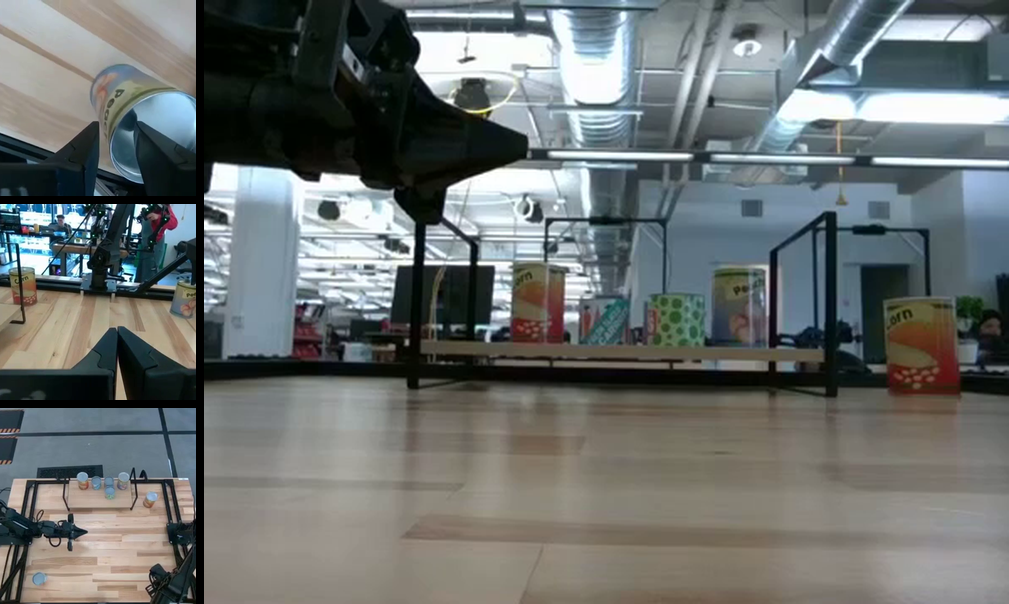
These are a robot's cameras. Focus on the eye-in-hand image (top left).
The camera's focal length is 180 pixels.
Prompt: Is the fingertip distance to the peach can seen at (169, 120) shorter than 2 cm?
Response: No

